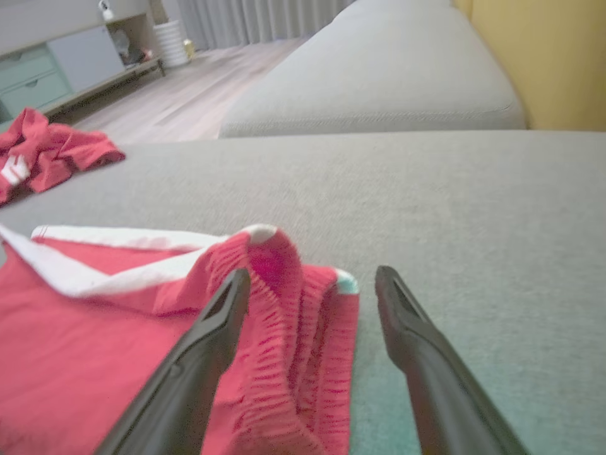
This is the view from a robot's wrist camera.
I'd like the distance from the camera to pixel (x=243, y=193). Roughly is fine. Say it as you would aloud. Twenty-nine centimetres
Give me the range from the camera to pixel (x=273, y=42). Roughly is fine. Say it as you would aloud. Three hundred forty-nine centimetres
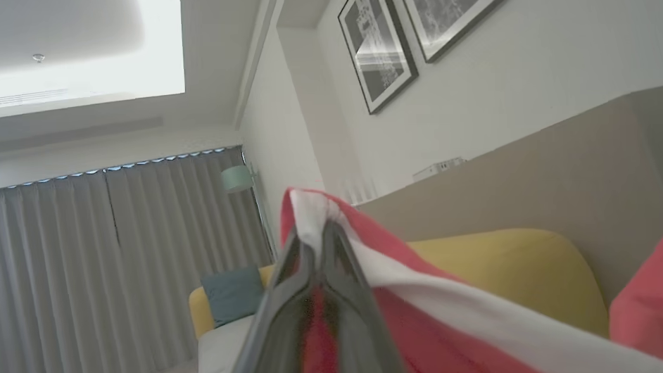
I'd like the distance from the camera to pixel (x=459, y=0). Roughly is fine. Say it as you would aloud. One hundred twenty-seven centimetres
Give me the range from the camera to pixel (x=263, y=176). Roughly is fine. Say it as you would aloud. Three hundred forty-one centimetres
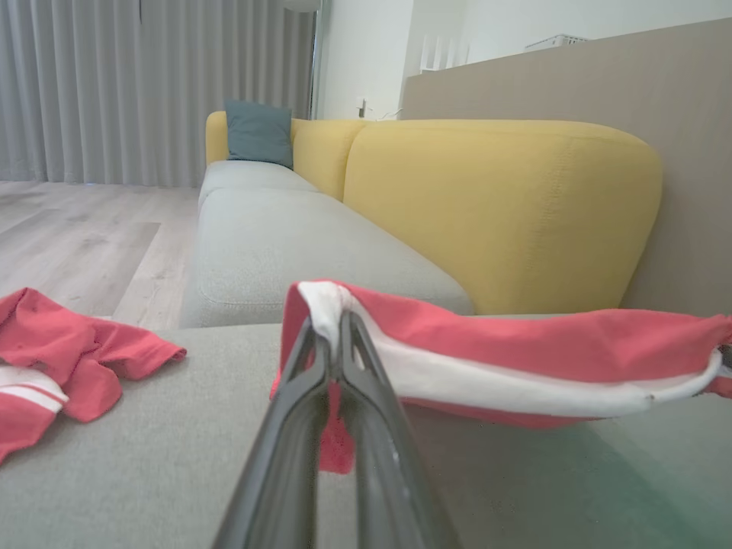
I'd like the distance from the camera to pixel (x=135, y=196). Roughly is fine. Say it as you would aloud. Two hundred seventy-six centimetres
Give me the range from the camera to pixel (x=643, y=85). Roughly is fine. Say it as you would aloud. Eighty-four centimetres
